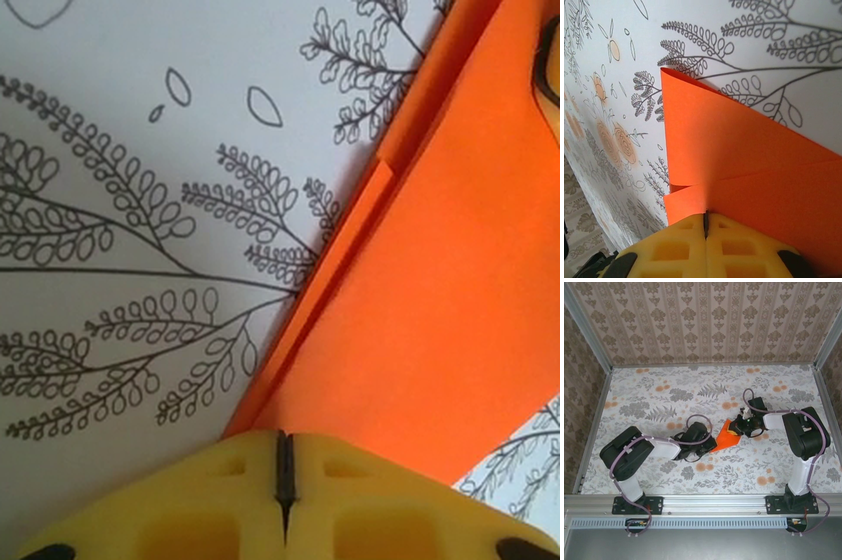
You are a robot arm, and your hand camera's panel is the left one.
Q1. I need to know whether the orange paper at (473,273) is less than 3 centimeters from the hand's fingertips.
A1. nope

